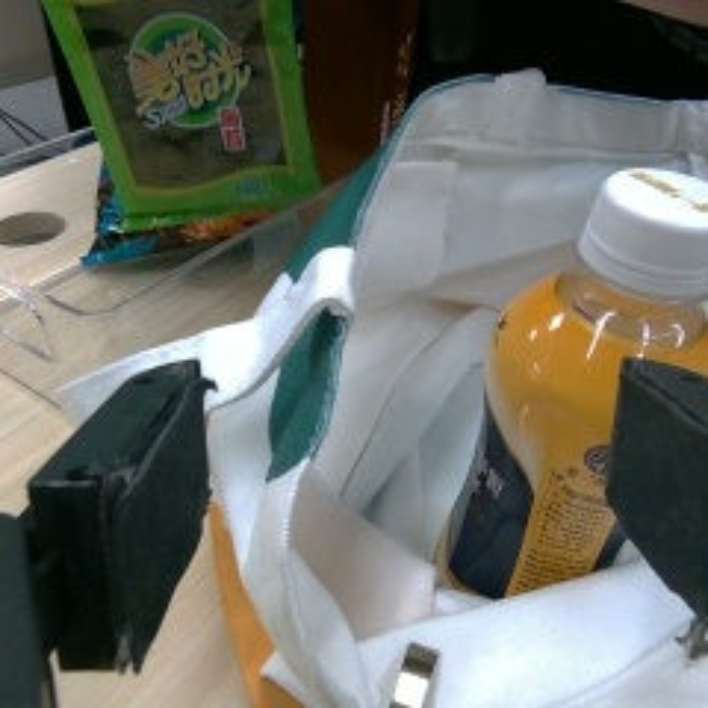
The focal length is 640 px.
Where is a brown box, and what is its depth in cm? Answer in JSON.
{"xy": [361, 75], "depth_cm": 35.1}
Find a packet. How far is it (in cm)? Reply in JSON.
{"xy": [184, 101], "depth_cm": 33.4}
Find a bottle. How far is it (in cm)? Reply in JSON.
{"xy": [591, 367], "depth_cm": 14.7}
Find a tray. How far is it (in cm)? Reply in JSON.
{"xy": [13, 252], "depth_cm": 41.2}
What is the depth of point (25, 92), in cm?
159.5
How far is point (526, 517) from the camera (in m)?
0.179
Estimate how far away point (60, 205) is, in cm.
46.5
